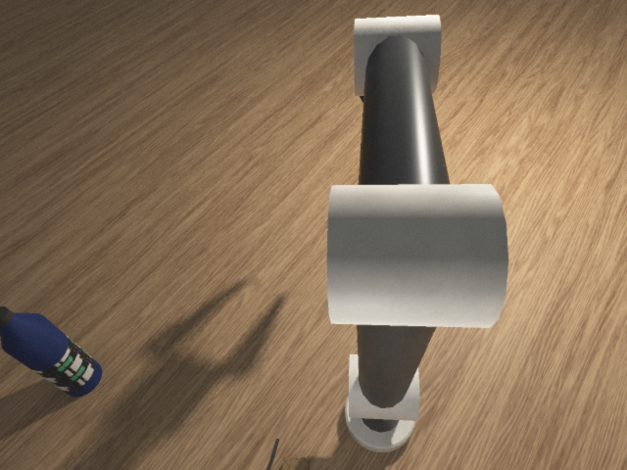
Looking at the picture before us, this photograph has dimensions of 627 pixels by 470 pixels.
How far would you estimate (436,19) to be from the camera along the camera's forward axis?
2.040 feet

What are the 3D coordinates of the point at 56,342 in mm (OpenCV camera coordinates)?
(-511, 213, 889)

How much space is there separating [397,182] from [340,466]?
2.387 ft

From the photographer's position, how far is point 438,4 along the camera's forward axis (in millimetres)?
2024

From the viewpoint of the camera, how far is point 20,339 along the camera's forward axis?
828 mm

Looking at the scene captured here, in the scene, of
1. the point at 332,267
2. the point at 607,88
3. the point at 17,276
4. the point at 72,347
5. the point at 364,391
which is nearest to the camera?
the point at 332,267

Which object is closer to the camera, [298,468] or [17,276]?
[298,468]

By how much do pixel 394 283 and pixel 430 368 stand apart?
0.765m

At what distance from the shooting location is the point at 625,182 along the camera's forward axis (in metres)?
1.276

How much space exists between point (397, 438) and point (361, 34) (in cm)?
72.7

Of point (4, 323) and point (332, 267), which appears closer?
point (332, 267)

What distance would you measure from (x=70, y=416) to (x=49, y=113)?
1257mm

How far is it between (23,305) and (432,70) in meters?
1.171

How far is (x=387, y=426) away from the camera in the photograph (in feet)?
2.812

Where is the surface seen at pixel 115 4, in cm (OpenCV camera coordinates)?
(-102.8, -119.5, 232.0)

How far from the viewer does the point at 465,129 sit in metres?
1.476

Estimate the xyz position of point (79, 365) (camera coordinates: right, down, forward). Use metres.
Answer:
(-0.503, 0.281, 0.964)

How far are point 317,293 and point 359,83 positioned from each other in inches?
24.06

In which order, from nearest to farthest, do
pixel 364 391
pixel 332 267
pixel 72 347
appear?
pixel 332 267 < pixel 364 391 < pixel 72 347

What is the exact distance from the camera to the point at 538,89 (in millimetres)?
1576

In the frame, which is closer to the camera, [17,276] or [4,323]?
[4,323]

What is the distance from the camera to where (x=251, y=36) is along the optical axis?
1986 millimetres

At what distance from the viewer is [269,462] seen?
89.3 cm
